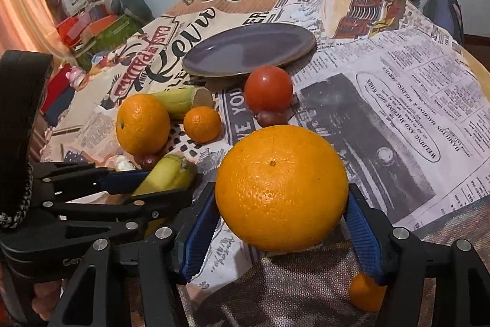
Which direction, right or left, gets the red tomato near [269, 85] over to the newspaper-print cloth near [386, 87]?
Right.

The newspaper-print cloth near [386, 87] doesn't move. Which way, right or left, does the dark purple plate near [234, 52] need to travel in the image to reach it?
Right.

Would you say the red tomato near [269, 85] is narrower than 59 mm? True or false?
True.

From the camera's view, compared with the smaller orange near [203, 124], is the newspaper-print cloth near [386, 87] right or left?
Right.

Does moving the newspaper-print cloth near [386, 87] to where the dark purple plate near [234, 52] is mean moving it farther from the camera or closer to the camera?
Farther.

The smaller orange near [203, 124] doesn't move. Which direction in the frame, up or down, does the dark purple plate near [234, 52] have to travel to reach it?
Down.

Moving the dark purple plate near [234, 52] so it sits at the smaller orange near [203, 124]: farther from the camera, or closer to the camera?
Closer.

